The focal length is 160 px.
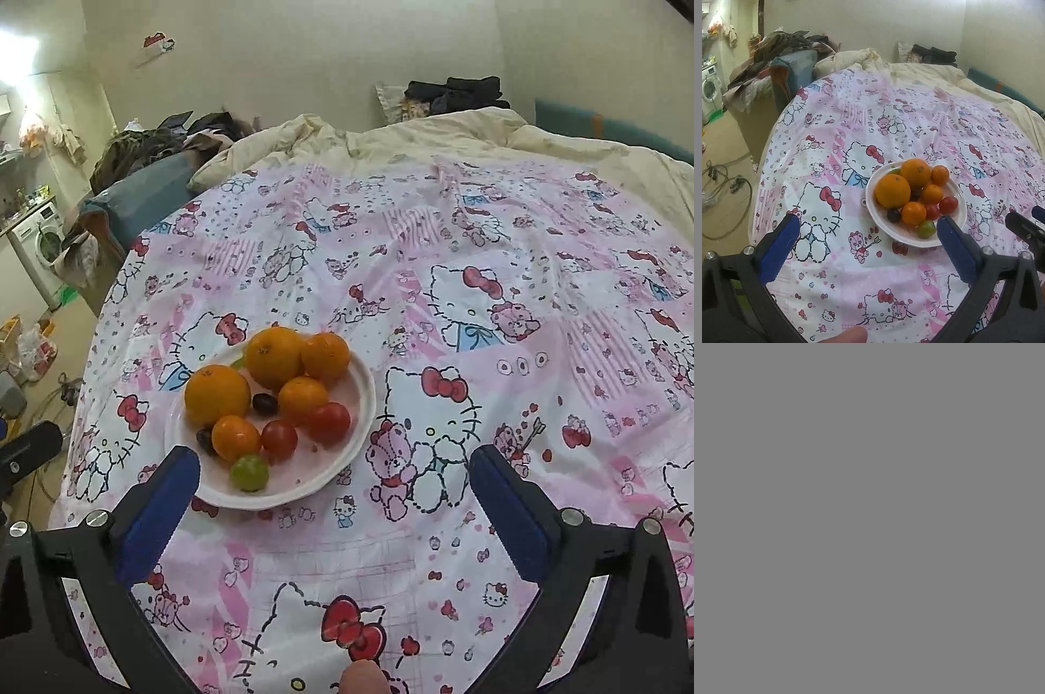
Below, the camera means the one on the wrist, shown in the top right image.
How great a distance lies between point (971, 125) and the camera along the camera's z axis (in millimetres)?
529

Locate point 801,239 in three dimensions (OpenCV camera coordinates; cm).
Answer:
(-10.5, 10.1, 20.7)

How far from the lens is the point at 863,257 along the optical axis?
21.8 cm

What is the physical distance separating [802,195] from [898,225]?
17.1 cm

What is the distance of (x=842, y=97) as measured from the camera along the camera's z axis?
1.680ft

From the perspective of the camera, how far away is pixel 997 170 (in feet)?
1.194

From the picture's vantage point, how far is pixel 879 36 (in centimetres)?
113.2

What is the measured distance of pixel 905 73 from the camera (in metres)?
0.898

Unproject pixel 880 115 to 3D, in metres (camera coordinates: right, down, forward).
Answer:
(0.023, -0.177, 0.489)

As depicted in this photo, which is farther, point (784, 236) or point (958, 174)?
point (958, 174)

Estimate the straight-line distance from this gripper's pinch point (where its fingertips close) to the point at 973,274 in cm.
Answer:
9.4

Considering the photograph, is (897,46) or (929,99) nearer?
(929,99)

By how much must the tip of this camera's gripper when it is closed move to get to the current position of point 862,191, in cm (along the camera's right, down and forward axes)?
(-1.4, 0.4, 16.7)

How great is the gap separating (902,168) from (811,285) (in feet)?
0.852

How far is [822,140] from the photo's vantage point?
1.192ft

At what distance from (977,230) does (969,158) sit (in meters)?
0.224

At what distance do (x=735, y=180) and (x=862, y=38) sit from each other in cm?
156.0

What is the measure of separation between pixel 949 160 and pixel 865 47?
1.400m

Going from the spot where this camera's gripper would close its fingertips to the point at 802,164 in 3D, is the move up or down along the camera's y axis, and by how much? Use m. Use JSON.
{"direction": "up", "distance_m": 0.047}

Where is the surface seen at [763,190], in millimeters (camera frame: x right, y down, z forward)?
(-241, 43, 294)

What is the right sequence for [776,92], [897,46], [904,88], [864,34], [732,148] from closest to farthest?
[776,92] → [904,88] → [732,148] → [864,34] → [897,46]

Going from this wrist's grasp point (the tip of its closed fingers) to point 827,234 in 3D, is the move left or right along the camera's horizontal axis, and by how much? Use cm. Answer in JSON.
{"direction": "left", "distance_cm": 6.4}

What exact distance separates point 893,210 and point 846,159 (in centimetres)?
15.3

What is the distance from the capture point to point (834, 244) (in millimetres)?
218

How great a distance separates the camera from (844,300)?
160mm

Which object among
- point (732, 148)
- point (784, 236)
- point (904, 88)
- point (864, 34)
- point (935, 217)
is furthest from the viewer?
point (864, 34)

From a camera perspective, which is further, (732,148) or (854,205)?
(732,148)
